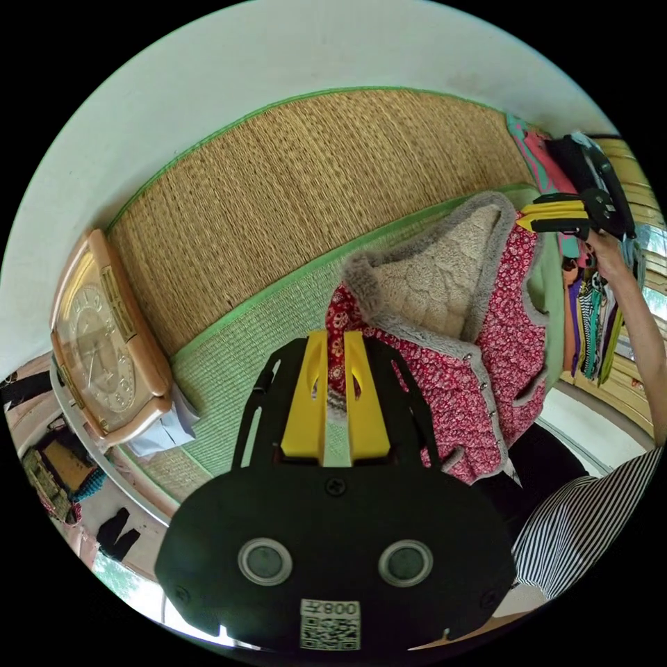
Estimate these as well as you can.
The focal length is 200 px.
- From where the camera sits, does the point at column 294, row 438 lie nearer than the point at column 427, row 269?
- yes
- Depth of the point at column 452, row 445 from the viewer? Round it. Tell me briefly.
- I'd estimate 0.25 m.
- The point at column 396, row 431 and the point at column 418, row 266: which is further from the camera? Tell me briefly.
- That would be the point at column 418, row 266.
